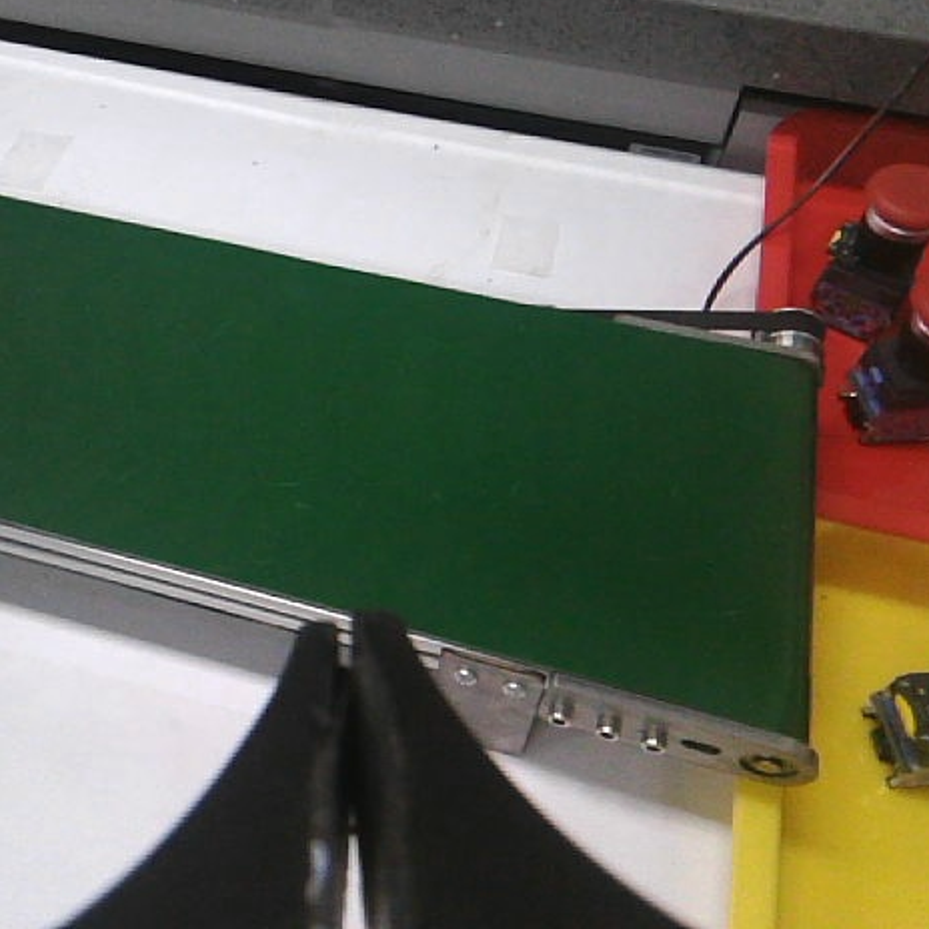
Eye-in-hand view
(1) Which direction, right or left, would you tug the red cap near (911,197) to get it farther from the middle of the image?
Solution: right
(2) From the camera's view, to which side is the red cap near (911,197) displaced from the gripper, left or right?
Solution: right
